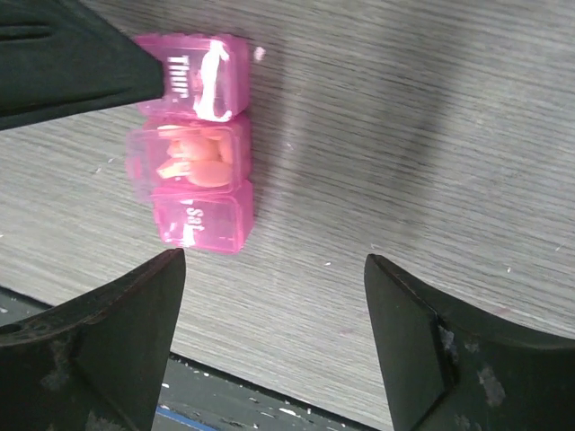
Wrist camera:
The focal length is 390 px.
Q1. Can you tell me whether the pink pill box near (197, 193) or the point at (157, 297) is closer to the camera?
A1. The point at (157, 297).

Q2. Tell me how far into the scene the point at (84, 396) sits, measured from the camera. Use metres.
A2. 0.076 m.

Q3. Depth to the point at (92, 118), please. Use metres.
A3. 0.178 m.

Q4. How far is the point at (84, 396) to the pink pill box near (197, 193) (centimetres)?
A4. 9.1 cm.

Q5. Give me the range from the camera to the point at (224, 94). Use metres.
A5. 0.134 m.

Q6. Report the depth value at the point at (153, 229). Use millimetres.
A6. 201 mm.

